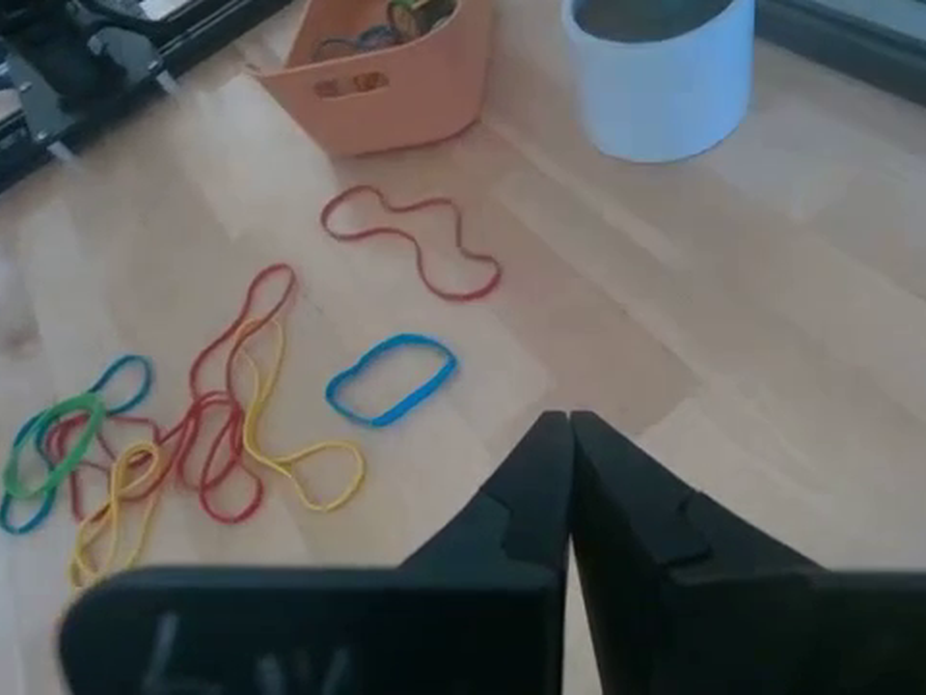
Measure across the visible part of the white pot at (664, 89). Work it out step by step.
Physical size ≈ 9.0 cm
Edge pixels: (577, 81), (749, 81)
Size in the image = 749 − 577 = 172 px
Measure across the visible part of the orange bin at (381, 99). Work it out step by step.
Physical size ≈ 13.6 cm
Edge pixels: (257, 78), (485, 78)
Size in the image = 485 − 257 = 228 px
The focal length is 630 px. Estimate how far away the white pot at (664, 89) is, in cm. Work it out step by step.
Depth = focal length × physical size ÷ size in the image = 630 × 9.0 ÷ 172 = 33.0 cm
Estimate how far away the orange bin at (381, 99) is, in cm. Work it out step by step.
Depth = focal length × physical size ÷ size in the image = 630 × 13.6 ÷ 228 = 37.6 cm
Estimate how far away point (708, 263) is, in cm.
31.2
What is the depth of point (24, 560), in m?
0.33
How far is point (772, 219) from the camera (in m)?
0.32
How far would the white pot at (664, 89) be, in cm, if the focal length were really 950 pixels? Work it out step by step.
Depth = focal length × physical size ÷ size in the image = 950 × 9.0 ÷ 172 = 49.7 cm
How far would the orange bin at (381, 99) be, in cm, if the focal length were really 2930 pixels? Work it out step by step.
Depth = focal length × physical size ÷ size in the image = 2930 × 13.6 ÷ 228 = 174.8 cm
